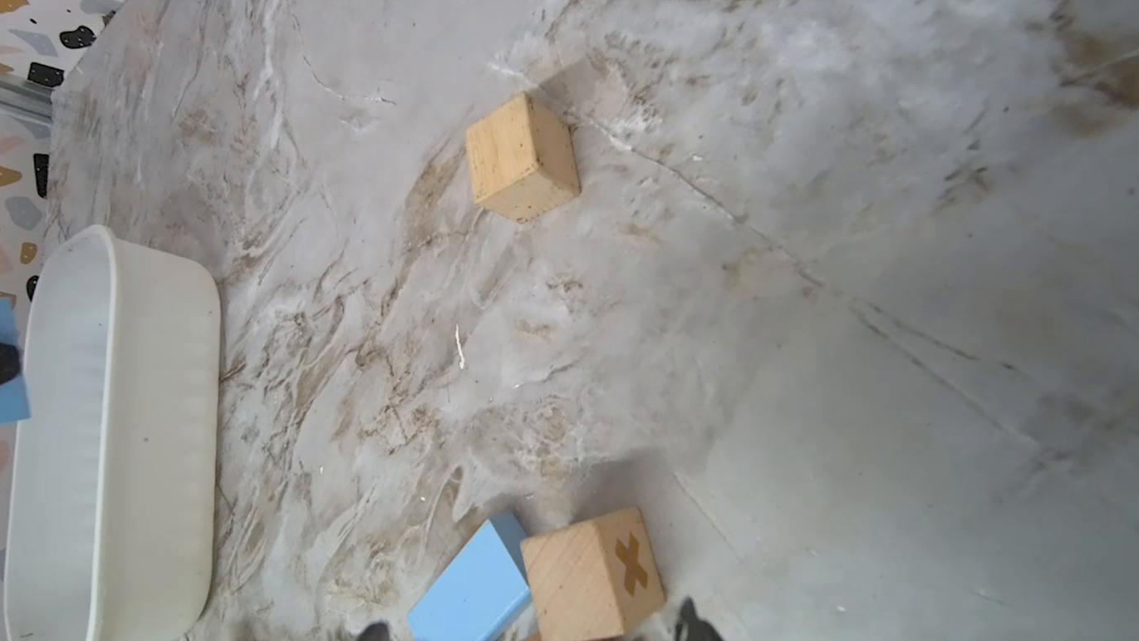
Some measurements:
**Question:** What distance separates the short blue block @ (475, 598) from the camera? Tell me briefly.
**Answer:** Somewhere near 207mm.

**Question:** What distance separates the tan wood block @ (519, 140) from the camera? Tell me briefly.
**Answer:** Somewhere near 195mm.

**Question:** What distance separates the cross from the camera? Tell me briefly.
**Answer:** Somewhere near 171mm.

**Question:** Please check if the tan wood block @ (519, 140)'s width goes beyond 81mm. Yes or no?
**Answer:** no

